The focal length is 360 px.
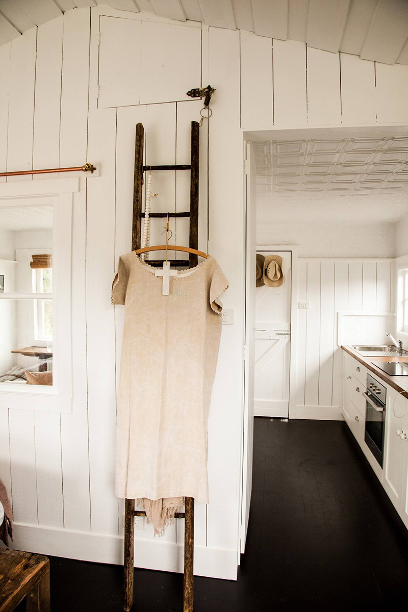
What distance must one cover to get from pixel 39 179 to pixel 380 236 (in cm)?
371

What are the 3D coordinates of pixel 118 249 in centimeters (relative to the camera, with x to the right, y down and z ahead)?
(-44, -29, 182)

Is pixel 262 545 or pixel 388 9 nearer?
pixel 388 9

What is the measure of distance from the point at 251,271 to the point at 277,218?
2.27 m

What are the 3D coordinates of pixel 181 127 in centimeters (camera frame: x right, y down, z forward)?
(-11, -88, 176)

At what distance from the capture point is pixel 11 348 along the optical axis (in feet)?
6.61

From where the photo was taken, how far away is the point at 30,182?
6.23 ft

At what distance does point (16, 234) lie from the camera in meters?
1.98

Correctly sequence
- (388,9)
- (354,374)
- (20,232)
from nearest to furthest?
1. (388,9)
2. (20,232)
3. (354,374)

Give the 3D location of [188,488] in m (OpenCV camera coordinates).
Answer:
(-0.07, 0.79, 1.53)

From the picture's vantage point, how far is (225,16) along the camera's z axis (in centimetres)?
161

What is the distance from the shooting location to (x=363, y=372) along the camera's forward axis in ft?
10.4

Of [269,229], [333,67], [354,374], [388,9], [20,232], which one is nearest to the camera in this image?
[388,9]

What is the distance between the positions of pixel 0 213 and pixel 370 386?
293cm

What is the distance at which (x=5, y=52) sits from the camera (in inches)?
76.2

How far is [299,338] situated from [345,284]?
83 cm

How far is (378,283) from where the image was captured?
4105 millimetres

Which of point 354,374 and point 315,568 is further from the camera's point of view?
point 354,374

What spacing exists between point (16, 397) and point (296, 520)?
6.13 ft

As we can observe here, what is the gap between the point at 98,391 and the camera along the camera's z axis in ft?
6.14

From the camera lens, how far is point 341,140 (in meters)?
2.05

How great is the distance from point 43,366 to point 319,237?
337 centimetres

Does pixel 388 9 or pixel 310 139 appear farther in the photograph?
pixel 310 139
